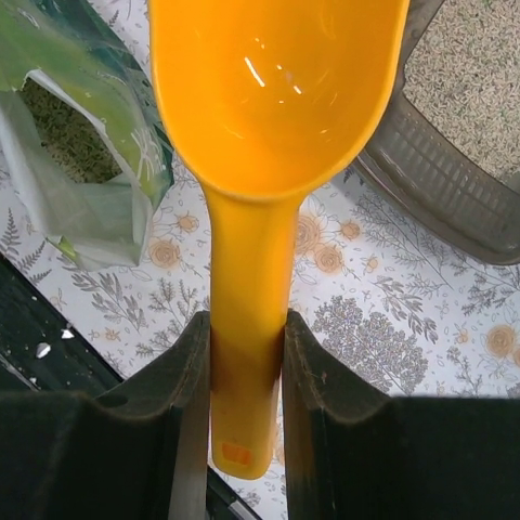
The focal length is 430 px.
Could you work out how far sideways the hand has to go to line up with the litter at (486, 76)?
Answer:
24.3 cm to the right
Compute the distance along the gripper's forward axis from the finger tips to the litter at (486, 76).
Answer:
35.4 cm
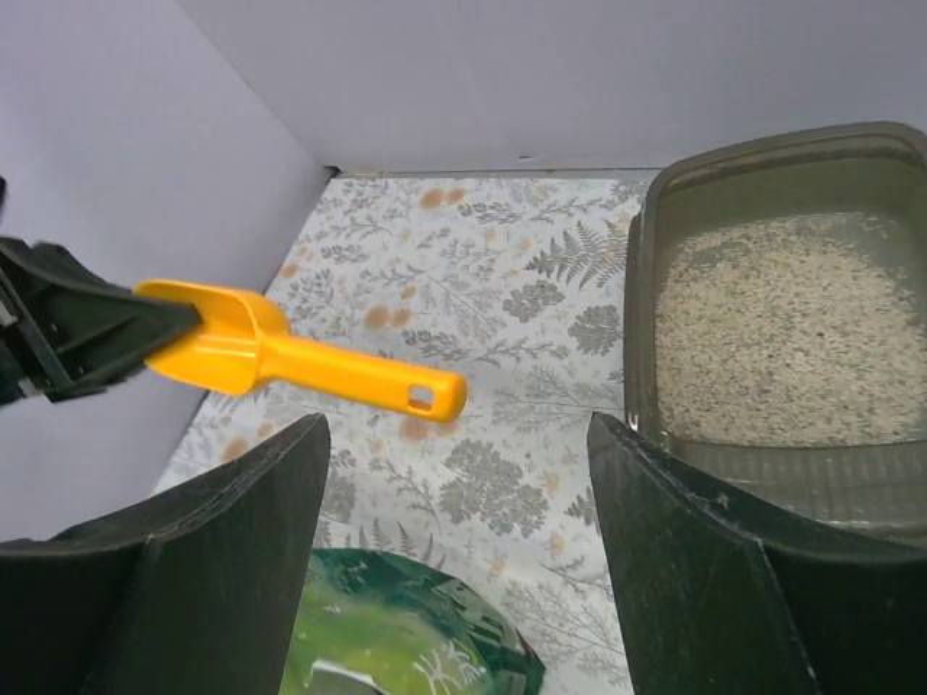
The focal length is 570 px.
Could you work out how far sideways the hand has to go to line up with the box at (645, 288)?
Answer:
15.7 cm to the right
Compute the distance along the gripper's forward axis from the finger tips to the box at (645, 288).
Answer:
28.0 cm
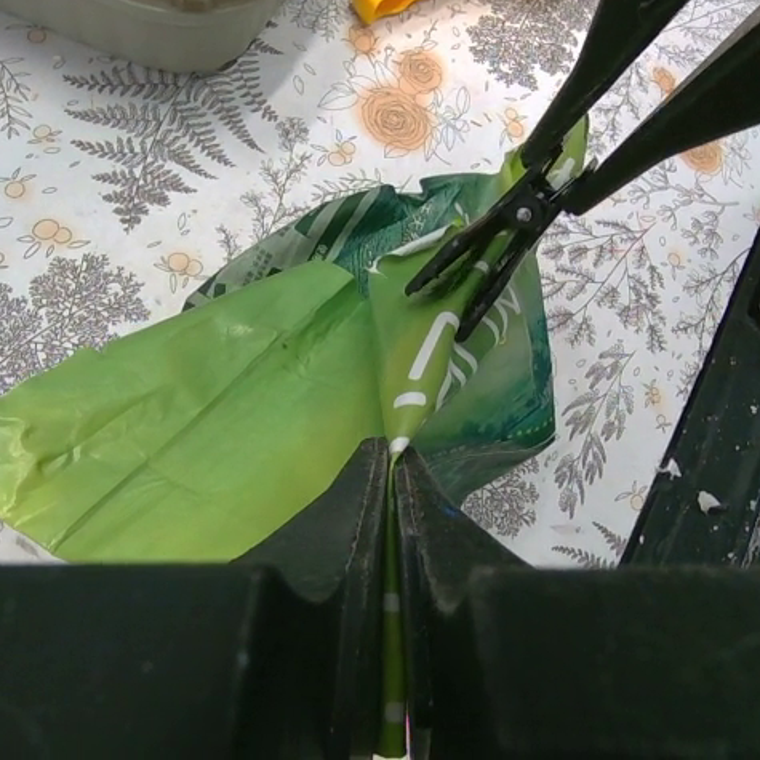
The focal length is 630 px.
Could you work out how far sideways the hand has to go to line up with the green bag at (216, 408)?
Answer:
4.4 cm to the left
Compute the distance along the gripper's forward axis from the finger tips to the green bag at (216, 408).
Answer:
1.4 cm
